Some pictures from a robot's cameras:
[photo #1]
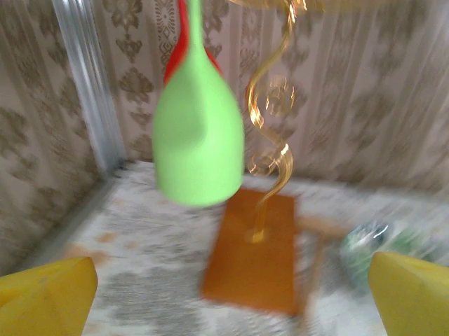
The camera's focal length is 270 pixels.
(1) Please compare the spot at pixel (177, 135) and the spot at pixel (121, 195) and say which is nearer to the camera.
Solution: The spot at pixel (177, 135)
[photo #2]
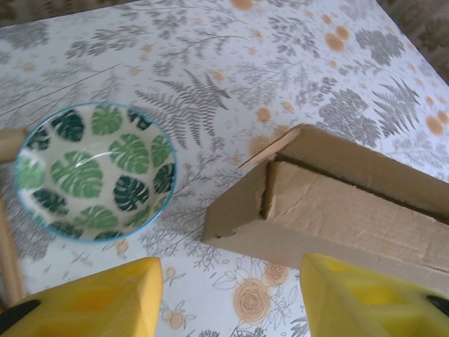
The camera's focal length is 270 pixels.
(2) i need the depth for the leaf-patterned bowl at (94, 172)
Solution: 26.3 centimetres
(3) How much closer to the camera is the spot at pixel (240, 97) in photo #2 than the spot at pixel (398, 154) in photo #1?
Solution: 13.1 centimetres
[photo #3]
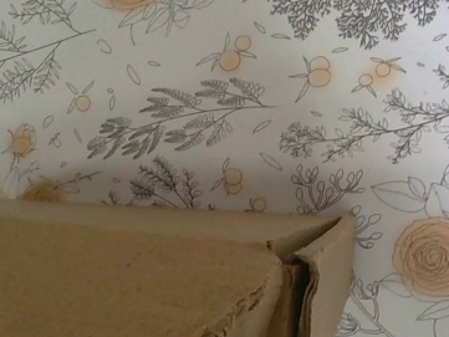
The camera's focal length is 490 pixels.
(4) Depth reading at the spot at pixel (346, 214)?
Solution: 23.7 centimetres
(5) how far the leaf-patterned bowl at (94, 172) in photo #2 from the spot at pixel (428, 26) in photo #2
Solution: 72.1 centimetres
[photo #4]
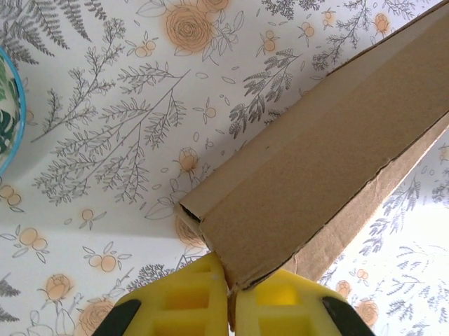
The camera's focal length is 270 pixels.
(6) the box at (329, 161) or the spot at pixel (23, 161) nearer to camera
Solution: The box at (329, 161)
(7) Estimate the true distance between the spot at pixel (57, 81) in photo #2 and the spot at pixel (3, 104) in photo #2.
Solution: 5.6 centimetres
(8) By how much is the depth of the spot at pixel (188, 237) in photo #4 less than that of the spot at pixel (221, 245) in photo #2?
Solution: 3.9 centimetres
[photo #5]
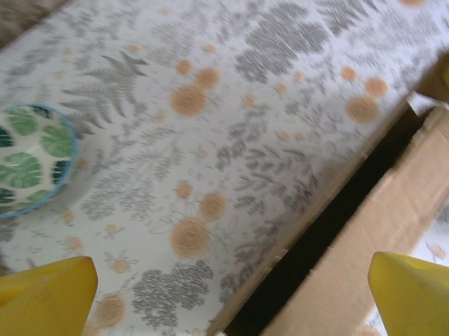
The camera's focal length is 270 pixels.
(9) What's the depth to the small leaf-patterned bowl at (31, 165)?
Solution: 31.9 centimetres
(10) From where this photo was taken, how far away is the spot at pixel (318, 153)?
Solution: 32.3 centimetres
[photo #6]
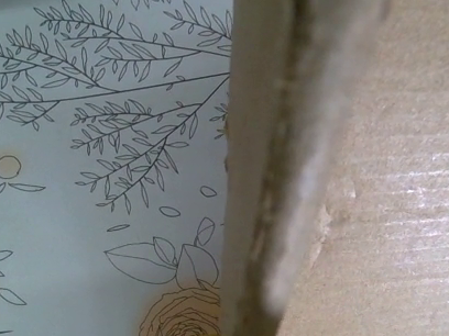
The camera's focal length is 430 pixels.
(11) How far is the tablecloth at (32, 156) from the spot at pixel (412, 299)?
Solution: 14.1 centimetres
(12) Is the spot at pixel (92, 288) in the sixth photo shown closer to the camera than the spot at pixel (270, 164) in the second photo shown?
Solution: Yes
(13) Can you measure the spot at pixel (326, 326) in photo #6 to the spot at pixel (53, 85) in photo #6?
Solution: 12.5 centimetres
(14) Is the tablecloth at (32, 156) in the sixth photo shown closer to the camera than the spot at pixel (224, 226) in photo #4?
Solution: No
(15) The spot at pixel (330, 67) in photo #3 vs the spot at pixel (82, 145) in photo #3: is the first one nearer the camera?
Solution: Yes
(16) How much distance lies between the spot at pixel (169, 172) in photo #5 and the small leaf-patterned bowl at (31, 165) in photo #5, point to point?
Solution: 16.2 centimetres
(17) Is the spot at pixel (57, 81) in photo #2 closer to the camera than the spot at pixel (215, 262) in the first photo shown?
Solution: Yes
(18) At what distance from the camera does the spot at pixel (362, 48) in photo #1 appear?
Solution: 41.6 centimetres
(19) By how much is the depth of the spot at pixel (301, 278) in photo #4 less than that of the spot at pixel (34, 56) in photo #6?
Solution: 7.9 centimetres
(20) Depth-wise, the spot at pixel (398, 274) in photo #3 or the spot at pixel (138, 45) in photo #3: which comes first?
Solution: The spot at pixel (398, 274) in photo #3
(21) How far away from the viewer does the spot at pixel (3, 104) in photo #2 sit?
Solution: 26.8 centimetres
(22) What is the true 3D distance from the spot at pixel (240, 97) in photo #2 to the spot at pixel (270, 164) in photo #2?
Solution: 21.8 centimetres
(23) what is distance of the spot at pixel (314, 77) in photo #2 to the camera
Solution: 43.3 centimetres
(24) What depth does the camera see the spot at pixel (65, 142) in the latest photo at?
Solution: 15.0 centimetres
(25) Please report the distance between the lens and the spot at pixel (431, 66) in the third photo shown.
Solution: 22.8 centimetres
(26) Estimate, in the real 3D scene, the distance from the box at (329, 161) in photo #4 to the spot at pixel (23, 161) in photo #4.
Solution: 21.9 centimetres
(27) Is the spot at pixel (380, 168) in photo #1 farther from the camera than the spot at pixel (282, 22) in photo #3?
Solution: Yes
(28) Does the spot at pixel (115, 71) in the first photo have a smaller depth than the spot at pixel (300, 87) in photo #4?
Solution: No
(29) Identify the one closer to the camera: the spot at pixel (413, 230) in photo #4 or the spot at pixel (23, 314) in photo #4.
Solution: The spot at pixel (23, 314) in photo #4
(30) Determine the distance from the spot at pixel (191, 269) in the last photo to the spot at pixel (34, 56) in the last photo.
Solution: 9.3 centimetres
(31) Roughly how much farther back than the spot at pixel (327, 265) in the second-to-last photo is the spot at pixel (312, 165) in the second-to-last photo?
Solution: 17.4 centimetres
